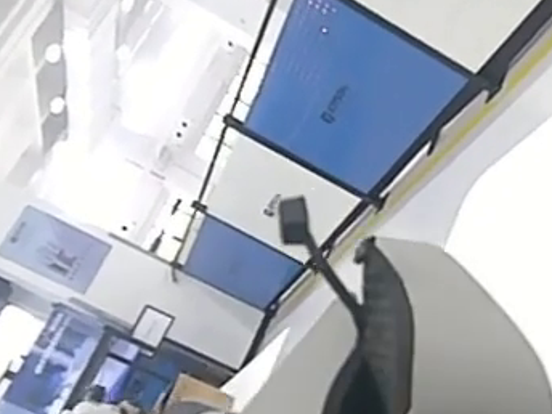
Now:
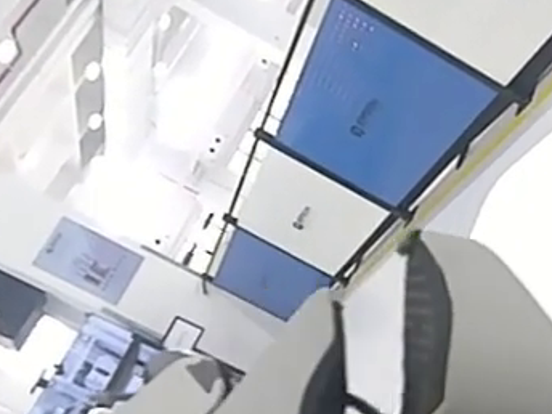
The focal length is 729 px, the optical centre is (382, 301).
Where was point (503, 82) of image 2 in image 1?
[473, 69]
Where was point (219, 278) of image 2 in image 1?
[188, 266]
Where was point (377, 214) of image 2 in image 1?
[348, 201]
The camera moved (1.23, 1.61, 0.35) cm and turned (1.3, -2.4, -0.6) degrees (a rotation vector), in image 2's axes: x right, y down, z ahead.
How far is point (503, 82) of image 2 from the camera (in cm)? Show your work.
Match in image 1: (473, 69)
Lens distortion: small
Corrected for the turn = (473, 69) rotated by (-1.3, 2.4, 0.6) degrees = (506, 87)
Shift in y = 87 − 82 = 5 px, too small to triangulate
Depth by eye ≈ 309.1 cm
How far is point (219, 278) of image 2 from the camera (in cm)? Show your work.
Match in image 1: (188, 266)
Lens distortion: small
Corrected for the turn = (188, 266) rotated by (-1.3, 2.4, 0.6) degrees = (221, 281)
Shift in y = 281 − 278 = 3 px, too small to triangulate
Depth by eye ≈ 499.7 cm
